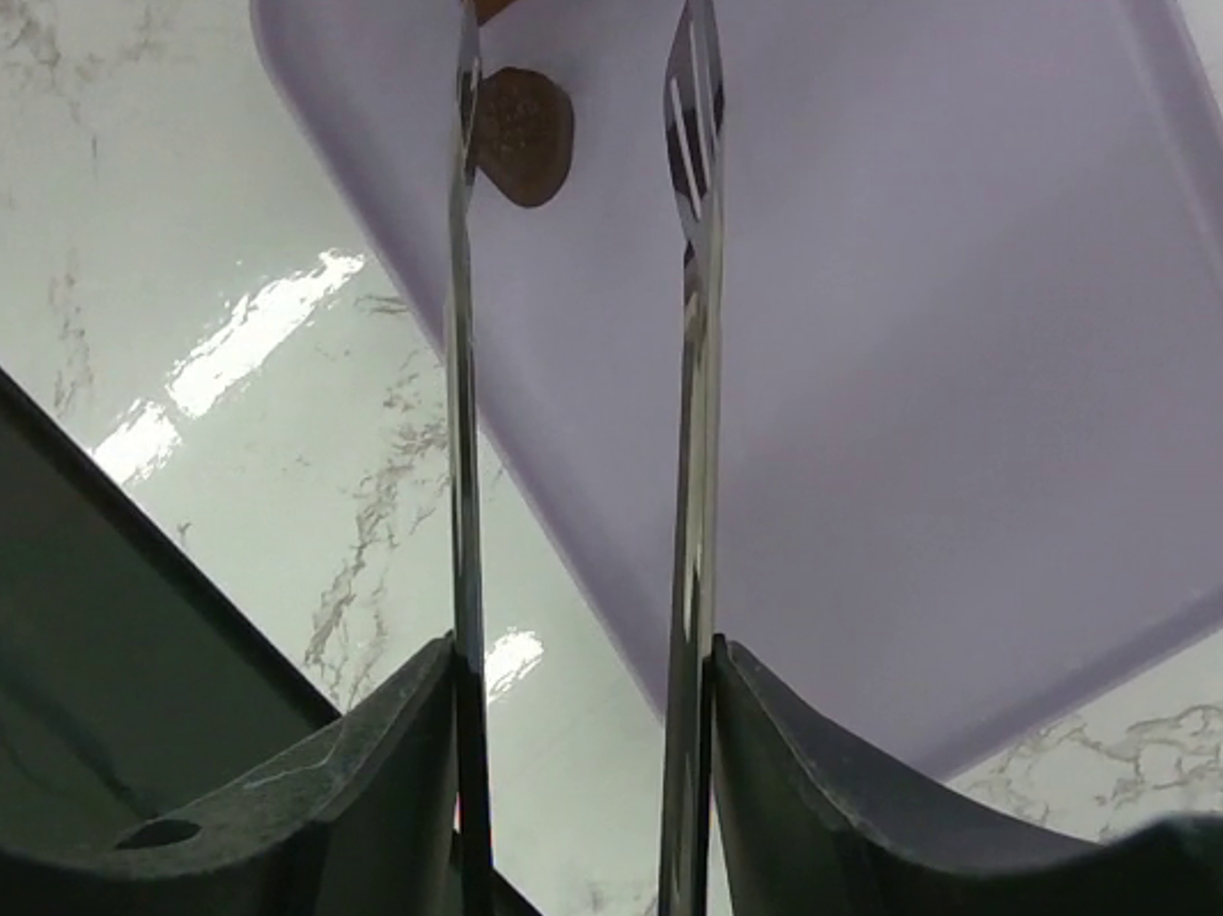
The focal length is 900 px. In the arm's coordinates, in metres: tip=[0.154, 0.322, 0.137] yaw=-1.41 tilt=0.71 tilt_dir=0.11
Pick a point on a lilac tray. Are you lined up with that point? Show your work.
Lilac tray: pixel (1029, 444)
Spot straight below the gripper: (568, 544)
Error right in the image ≈ 0.140 m
Error up in the image ≈ 0.029 m
Image right, in the arm's axes = (cos(yaw), sin(yaw)) = (cos(-1.41), sin(-1.41)) = (0.160, -0.987)
Image up, in the arm's axes = (-sin(yaw), cos(yaw)) = (0.987, 0.160)
Move = error right * image right + error up * image up = 0.140 * (0.160, -0.987) + 0.029 * (0.987, 0.160) = (0.051, -0.134) m
New position = tip + move = (0.154, 0.322) + (0.051, -0.134) = (0.205, 0.188) m
Distance to move = sqrt(0.051^2 + (-0.134)^2) = 0.143 m
Lined up (within 0.02 m)? 0.143 >= 0.02, so no
